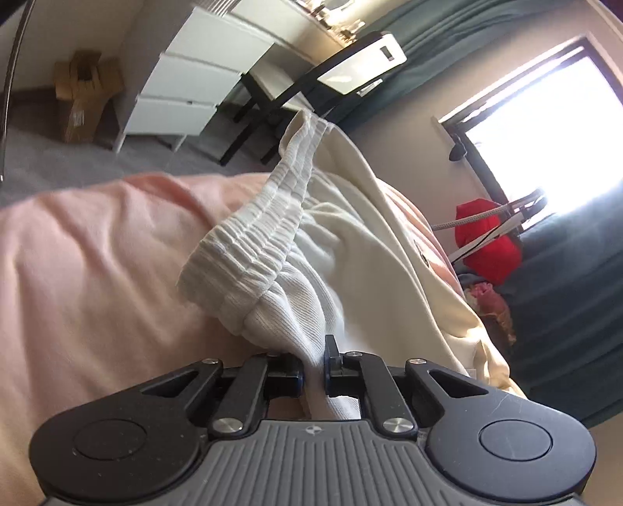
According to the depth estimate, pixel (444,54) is 3.9 ft from the camera.
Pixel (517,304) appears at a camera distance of 4.5 ft.
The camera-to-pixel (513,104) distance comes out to 4.1 ft.
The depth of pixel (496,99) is 4.2 ft.
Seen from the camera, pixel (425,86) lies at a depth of 4.6 ft.
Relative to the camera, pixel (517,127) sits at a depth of 4.2 ft.
